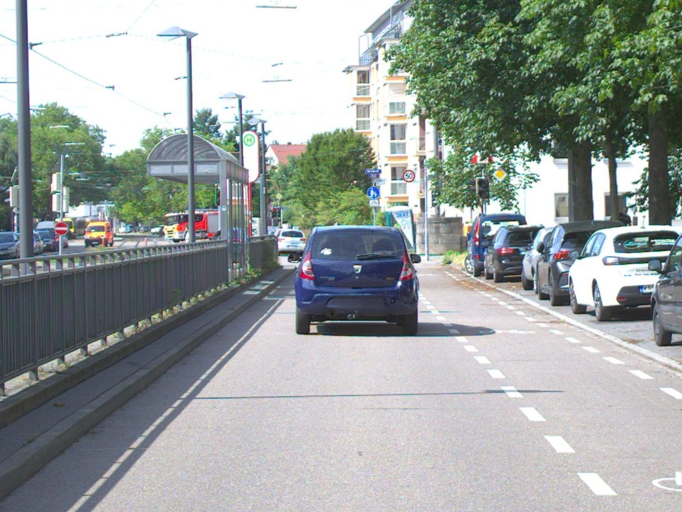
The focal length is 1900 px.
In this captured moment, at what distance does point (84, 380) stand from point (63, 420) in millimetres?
2350

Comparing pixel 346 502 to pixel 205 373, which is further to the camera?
pixel 205 373

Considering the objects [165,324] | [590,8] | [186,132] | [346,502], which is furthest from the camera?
[186,132]

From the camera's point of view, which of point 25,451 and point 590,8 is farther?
point 590,8

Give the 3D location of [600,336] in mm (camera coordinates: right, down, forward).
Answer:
(3523, 1086, 25641)

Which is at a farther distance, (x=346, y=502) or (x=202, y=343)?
(x=202, y=343)

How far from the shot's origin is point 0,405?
13.1m

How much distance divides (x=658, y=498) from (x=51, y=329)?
5.96 metres

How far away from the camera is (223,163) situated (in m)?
38.3

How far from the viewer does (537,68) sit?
146 ft

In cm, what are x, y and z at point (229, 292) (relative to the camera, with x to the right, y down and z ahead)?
(-196, 63, 3332)

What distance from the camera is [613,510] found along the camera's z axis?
406 inches

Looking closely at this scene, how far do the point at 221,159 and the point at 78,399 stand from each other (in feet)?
77.6

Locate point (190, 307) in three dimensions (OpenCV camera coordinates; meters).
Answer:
(-2.08, 0.71, 26.17)

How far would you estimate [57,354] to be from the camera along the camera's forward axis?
1540 cm

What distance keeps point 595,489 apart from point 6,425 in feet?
12.8

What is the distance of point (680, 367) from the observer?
20.1 meters

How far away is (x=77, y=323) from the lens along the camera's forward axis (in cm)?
1640

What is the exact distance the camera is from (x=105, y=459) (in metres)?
12.1

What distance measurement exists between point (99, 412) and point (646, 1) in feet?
68.5

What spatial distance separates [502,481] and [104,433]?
3.45m

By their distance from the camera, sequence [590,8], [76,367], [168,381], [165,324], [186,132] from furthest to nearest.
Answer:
[186,132], [590,8], [165,324], [168,381], [76,367]

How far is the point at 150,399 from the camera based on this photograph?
53.2ft
